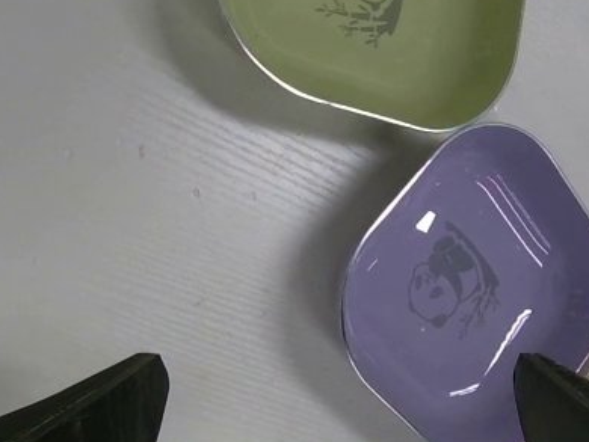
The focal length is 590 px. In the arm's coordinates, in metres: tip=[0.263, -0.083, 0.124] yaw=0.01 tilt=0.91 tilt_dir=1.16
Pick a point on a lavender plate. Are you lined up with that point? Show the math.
Lavender plate: at (482, 269)
Where the gripper would land if lowered vertically: (218, 318)
Error right in the picture ≈ 0.141 m
Error up in the picture ≈ 0.018 m
Picture right, in the arm's axes = (cos(yaw), sin(yaw)) = (cos(0.01), sin(0.01)) = (1.000, 0.010)
Picture up, in the arm's axes = (-sin(yaw), cos(yaw)) = (-0.010, 1.000)
Move = error right × picture right + error up × picture up = 0.141 × (1.000, 0.010) + 0.018 × (-0.010, 1.000) = (0.141, 0.019) m
Target = tip + move = (0.263, -0.083) + (0.141, 0.019) = (0.404, -0.064) m
Distance to move = √(0.141² + 0.019²) = 0.142 m
Lined up (within 0.02 m)? 0.142 ≥ 0.02, so no
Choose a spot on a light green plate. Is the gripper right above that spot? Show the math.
Light green plate: at (388, 24)
Where the gripper would land if lowered vertically: (218, 318)
Error right in the picture ≈ 0.080 m
Error up in the picture ≈ 0.132 m
Picture right, in the arm's axes = (cos(yaw), sin(yaw)) = (cos(0.01), sin(0.01)) = (1.000, 0.010)
Picture up, in the arm's axes = (-sin(yaw), cos(yaw)) = (-0.010, 1.000)
Move = error right × picture right + error up × picture up = 0.080 × (1.000, 0.010) + 0.132 × (-0.010, 1.000) = (0.079, 0.133) m
Target = tip + move = (0.263, -0.083) + (0.079, 0.133) = (0.342, 0.050) m
Distance to move = √(0.079² + 0.133²) = 0.155 m
Lined up (within 0.02 m)? 0.155 ≥ 0.02, so no
